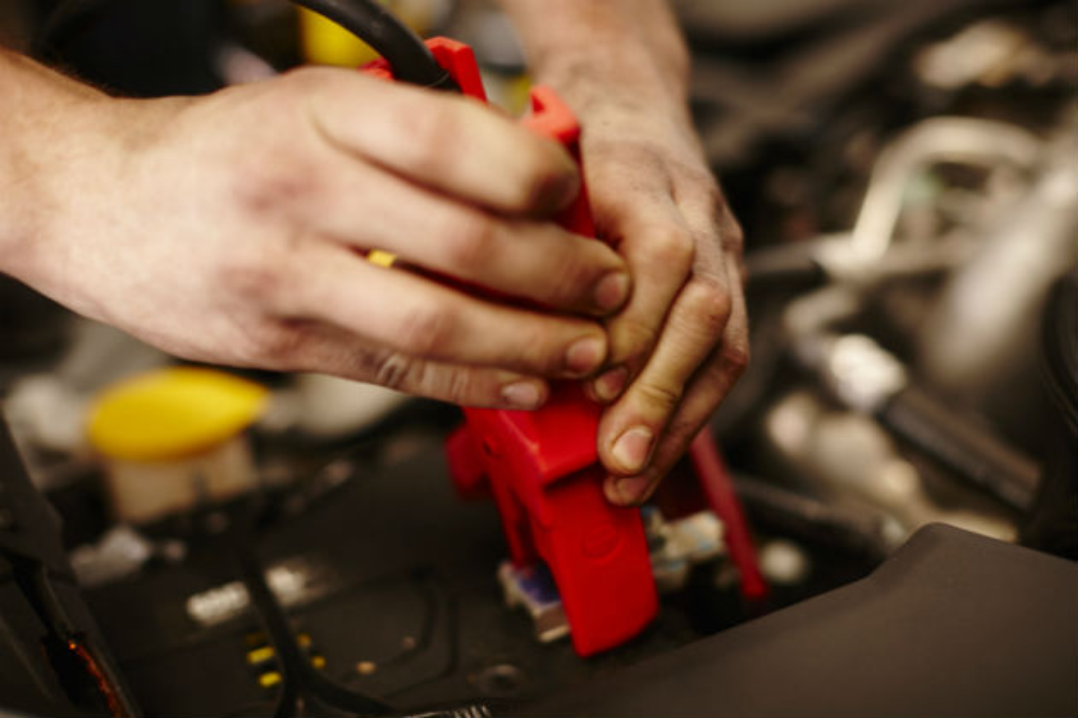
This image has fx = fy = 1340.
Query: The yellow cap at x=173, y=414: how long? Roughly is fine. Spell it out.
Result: seven centimetres
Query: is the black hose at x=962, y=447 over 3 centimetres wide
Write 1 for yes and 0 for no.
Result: 0
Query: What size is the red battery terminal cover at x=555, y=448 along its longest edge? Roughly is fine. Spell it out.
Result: thirteen centimetres
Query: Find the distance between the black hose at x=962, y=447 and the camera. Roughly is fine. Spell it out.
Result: thirty-nine centimetres
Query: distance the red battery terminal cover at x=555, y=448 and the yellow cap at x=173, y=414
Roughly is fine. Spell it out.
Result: twenty-six centimetres
